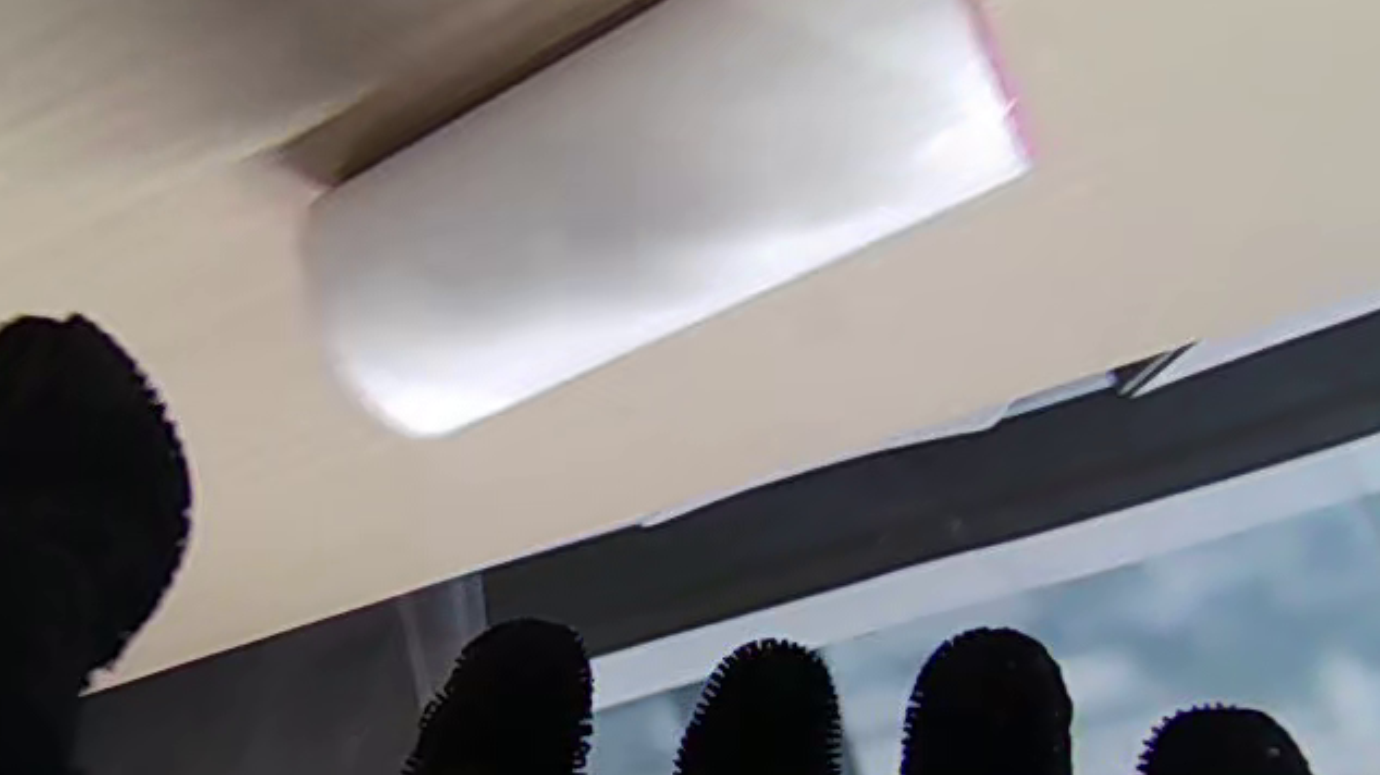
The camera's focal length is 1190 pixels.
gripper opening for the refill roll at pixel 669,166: 4.1 centimetres
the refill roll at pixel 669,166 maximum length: 10.1 centimetres
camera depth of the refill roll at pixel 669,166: 16.1 centimetres
